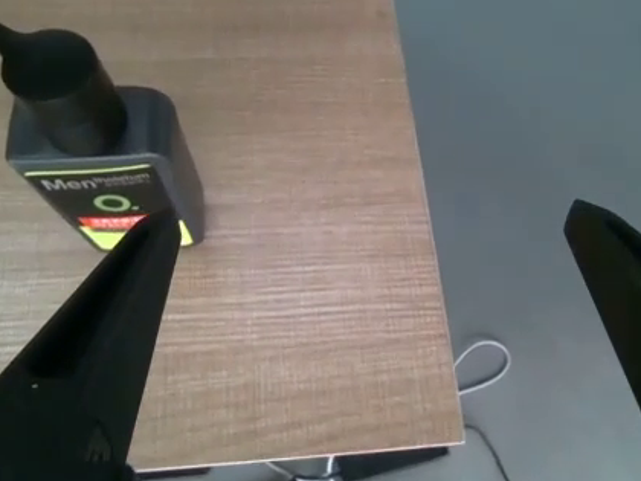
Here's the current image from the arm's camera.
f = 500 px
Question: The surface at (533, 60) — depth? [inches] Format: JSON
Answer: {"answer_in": 48.9}

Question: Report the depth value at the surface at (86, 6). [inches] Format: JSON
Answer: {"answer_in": 12.6}

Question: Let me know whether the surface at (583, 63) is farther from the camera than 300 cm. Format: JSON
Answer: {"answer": false}

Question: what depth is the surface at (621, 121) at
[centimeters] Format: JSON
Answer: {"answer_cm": 121.2}

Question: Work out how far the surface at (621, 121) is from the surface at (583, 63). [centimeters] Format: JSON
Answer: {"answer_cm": 17.9}

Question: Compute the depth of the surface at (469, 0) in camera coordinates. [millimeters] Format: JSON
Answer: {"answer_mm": 1282}

